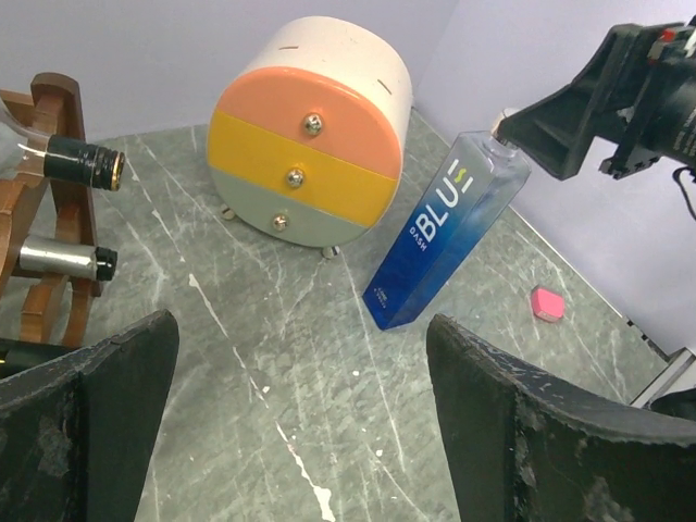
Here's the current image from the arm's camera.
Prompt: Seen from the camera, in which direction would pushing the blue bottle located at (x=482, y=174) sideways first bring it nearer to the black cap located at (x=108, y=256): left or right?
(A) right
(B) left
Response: (B)

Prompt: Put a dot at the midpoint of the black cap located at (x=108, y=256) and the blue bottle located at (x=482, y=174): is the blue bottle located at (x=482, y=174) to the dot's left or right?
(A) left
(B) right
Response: (B)

